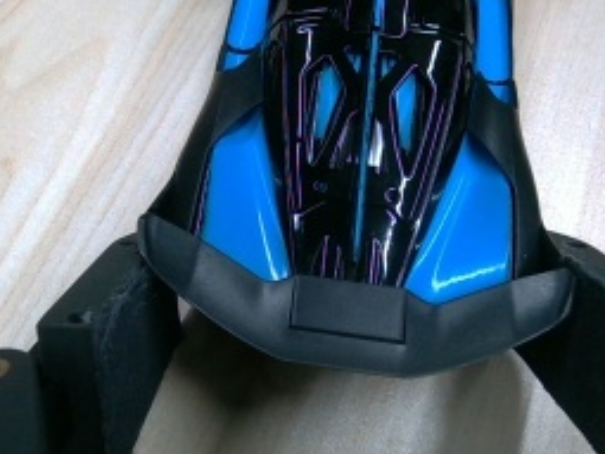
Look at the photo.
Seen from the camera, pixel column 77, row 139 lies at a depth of 12.7 centimetres.
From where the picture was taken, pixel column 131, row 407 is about 7.3 centimetres away.
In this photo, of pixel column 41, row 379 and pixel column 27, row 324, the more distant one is pixel column 27, row 324.
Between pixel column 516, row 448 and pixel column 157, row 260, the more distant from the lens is pixel column 516, row 448.
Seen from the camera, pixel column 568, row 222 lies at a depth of 12.0 centimetres.
